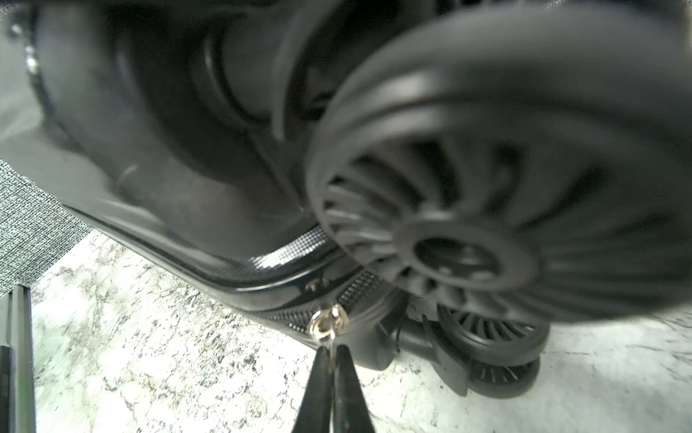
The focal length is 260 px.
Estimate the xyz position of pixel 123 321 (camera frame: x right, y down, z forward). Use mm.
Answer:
(-293, 128, 325)

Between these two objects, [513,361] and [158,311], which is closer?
[513,361]

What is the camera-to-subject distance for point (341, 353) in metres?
0.09

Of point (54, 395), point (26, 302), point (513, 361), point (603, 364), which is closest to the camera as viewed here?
point (513, 361)

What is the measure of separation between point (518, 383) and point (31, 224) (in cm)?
85.2

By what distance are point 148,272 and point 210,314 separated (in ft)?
0.59

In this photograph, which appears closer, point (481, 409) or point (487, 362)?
point (487, 362)

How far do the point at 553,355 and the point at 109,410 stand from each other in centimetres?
38.1

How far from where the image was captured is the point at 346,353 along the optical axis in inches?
3.43

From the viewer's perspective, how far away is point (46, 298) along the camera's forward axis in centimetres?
44.2

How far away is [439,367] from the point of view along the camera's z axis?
15.3cm

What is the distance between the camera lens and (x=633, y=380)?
0.466 ft

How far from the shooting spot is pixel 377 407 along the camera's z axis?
17.2cm

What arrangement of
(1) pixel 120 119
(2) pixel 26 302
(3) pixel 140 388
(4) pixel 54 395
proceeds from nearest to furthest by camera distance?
(1) pixel 120 119 < (3) pixel 140 388 < (4) pixel 54 395 < (2) pixel 26 302

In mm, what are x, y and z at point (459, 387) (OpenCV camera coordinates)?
(64, 91, 151)

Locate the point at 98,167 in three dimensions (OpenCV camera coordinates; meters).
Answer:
(-0.060, -0.011, 0.060)

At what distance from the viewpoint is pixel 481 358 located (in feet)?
0.43

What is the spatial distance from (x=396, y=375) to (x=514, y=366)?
0.243 feet

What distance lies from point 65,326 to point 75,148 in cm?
49.8

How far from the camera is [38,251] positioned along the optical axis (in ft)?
1.74

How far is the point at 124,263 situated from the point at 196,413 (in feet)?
1.10

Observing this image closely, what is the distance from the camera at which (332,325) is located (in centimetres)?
9.5
